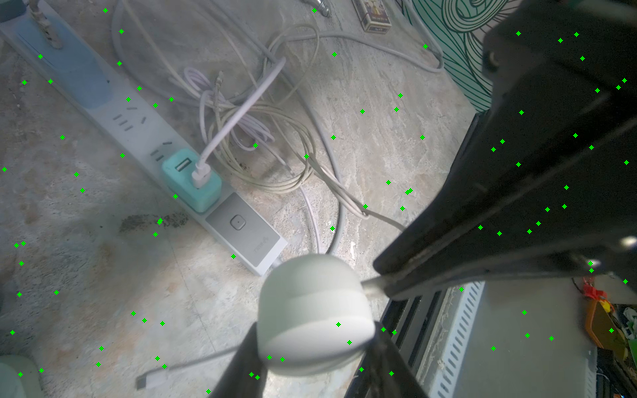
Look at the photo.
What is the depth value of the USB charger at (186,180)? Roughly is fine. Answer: Around 181 millimetres.
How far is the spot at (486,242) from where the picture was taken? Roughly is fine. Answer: Around 70 millimetres.
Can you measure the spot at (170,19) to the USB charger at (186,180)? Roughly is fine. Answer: Around 234 millimetres.
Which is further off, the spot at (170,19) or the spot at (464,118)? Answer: The spot at (464,118).
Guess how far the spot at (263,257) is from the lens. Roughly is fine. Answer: Around 228 millimetres.
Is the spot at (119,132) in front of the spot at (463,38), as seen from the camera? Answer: Yep.
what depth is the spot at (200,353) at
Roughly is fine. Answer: Around 212 millimetres.
